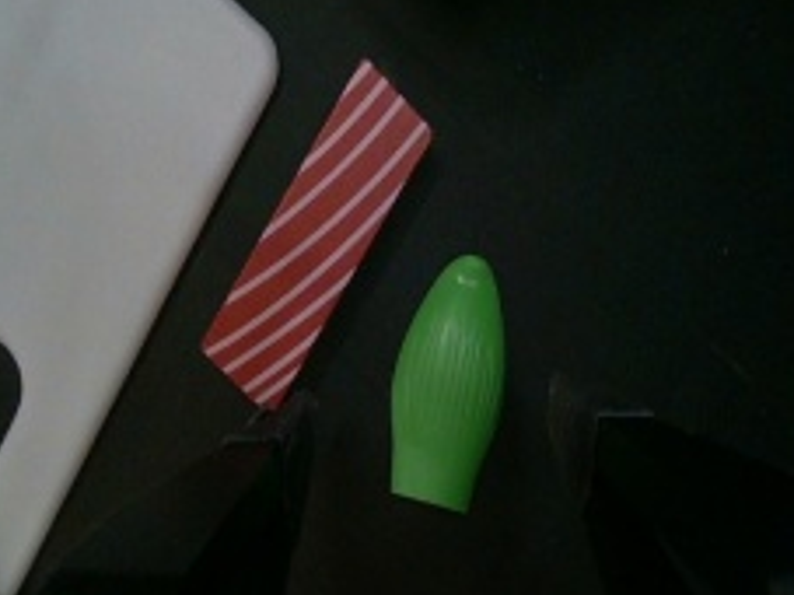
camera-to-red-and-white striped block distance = 0.158 metres
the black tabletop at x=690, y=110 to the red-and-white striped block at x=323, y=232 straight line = 0.116 metres
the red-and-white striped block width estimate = 0.025 metres
